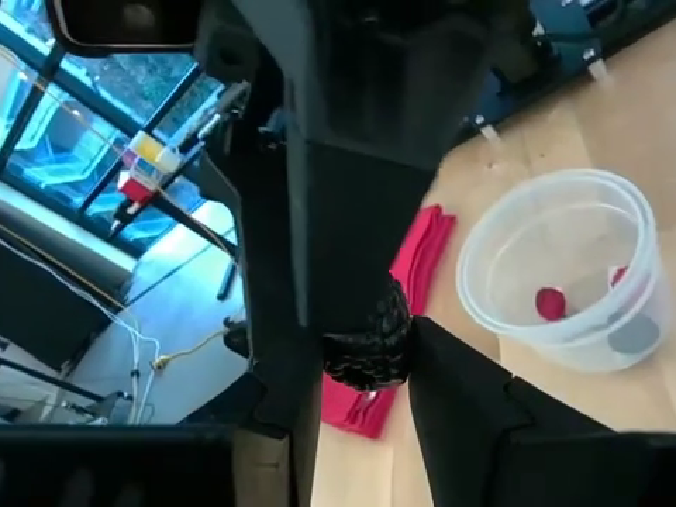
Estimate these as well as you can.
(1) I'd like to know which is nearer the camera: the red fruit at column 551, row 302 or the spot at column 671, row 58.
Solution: red fruit at column 551, row 302
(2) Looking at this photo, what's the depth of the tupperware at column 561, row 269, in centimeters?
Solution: 33.7
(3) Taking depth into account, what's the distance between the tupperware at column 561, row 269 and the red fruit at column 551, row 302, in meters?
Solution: 0.035
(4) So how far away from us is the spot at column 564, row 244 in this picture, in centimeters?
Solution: 33.2
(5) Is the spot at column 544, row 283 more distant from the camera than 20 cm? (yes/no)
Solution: yes
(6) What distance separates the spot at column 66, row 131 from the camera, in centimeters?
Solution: 370.0
